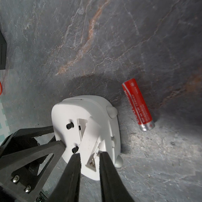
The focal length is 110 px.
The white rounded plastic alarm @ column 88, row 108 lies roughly 5 cm from the fingertips.
